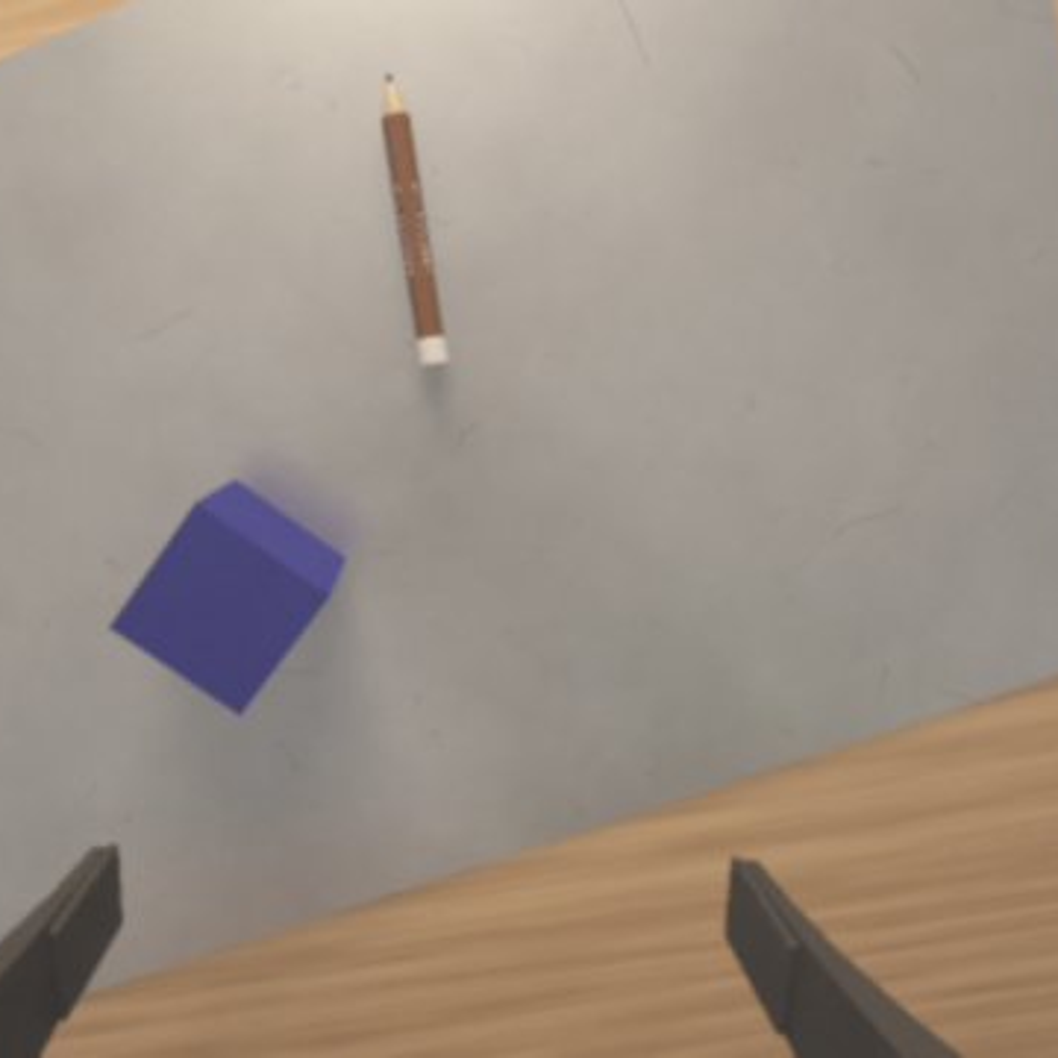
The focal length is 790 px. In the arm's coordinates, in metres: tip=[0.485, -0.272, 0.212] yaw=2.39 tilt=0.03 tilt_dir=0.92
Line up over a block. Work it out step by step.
Block: at (230, 595)
Where the gripper would land: (427, 618)
Gap right in the image ≈ -0.059 m
Gap up in the image ≈ 0.022 m
Image right, in the arm's axes = (cos(yaw), sin(yaw)) = (cos(2.39), sin(2.39)) = (-0.731, 0.683)
Image up, in the arm's axes = (-sin(yaw), cos(yaw)) = (-0.683, -0.731)
Move = gap right · image right + gap up · image up = -0.059 · (-0.731, 0.683) + 0.022 · (-0.683, -0.731) = (0.028, -0.056) m
New position = tip + move = (0.485, -0.272) + (0.028, -0.056) = (0.513, -0.328) m
Distance to move = √(0.028² + (-0.056)²) = 0.063 m
Already lined up (within 0.02 m)? 0.063 ≥ 0.02, so no
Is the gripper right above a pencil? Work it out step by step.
Pencil: at (412, 227)
Where the gripper would land: (427, 618)
Gap right in the image ≈ -0.006 m
Gap up in the image ≈ 0.133 m
Image right, in the arm's axes = (cos(yaw), sin(yaw)) = (cos(2.39), sin(2.39)) = (-0.731, 0.683)
Image up, in the arm's axes = (-sin(yaw), cos(yaw)) = (-0.683, -0.731)
Move = gap right · image right + gap up · image up = -0.006 · (-0.731, 0.683) + 0.133 · (-0.683, -0.731) = (-0.086, -0.101) m
New position = tip + move = (0.485, -0.272) + (-0.086, -0.101) = (0.399, -0.373) m
Distance to move = √((-0.086)² + (-0.101)²) = 0.133 m
Lined up (within 0.02 m)? 0.133 ≥ 0.02, so no
